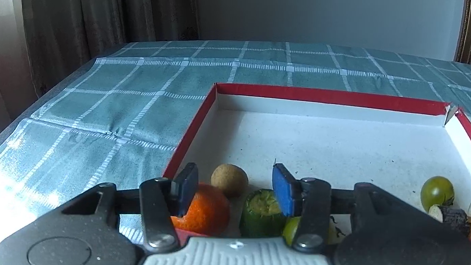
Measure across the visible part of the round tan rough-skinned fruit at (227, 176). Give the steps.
Real size ≈ 2.7 cm
Opposite edges: (216, 168), (244, 190)
Size in pixels = sqrt((244 - 216)^2 + (190 - 168)^2) = 36 px
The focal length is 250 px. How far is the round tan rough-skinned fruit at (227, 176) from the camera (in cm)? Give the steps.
Depth = focal length * real size / size in pixels = 250 * 2.7 / 36 = 18.8 cm
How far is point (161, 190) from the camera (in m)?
0.094
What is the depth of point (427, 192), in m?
0.157
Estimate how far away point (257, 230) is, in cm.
14.7
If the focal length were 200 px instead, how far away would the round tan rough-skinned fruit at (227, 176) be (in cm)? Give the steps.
Depth = focal length * real size / size in pixels = 200 * 2.7 / 36 = 15.0 cm
